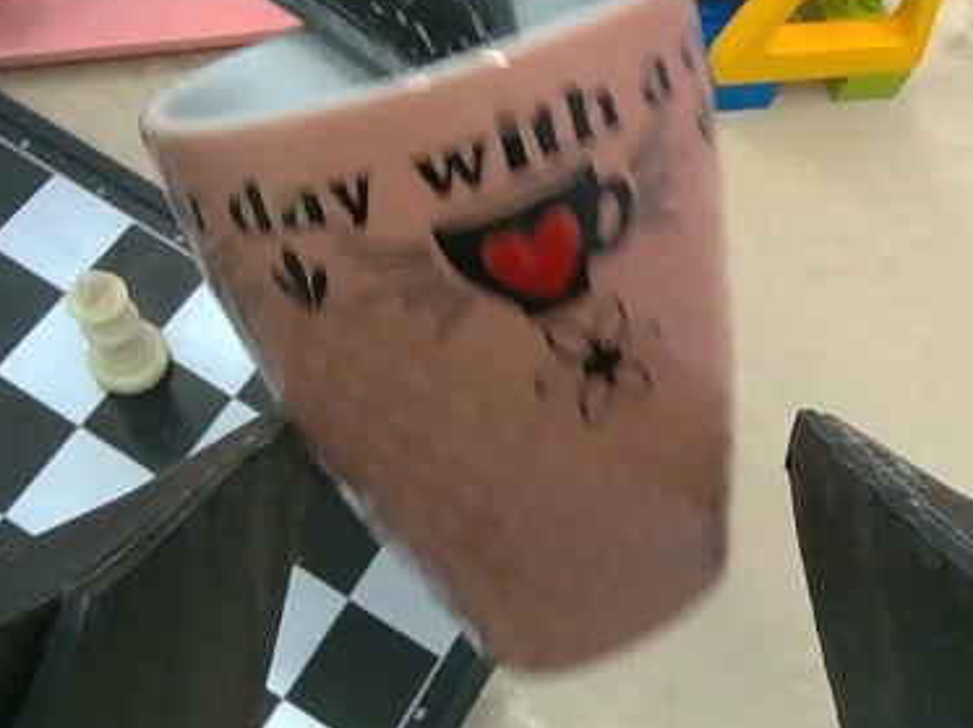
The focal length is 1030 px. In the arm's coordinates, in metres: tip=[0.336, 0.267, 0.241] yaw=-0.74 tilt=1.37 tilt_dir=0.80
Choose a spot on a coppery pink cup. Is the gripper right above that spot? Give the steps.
Coppery pink cup: pixel (463, 257)
Where the gripper would land: (545, 436)
Offset right in the picture: about -0.016 m
Offset up in the picture: about -0.001 m
Picture right, in the arm's axes = (cos(yaw), sin(yaw)) = (cos(-0.74), sin(-0.74)) = (0.738, -0.674)
Picture up, in the arm's axes = (-sin(yaw), cos(yaw)) = (0.674, 0.738)
Move = offset right * picture right + offset up * picture up = -0.016 * (0.738, -0.674) + (-0.001) * (0.674, 0.738) = (-0.012, 0.010) m
Goal = tip + move = (0.336, 0.267) + (-0.012, 0.010) = (0.324, 0.277) m
Length of the move = sqrt((-0.012)^2 + 0.010^2) = 0.016 m
Lined up (within 0.02 m)? 0.016 < 0.02, so yes
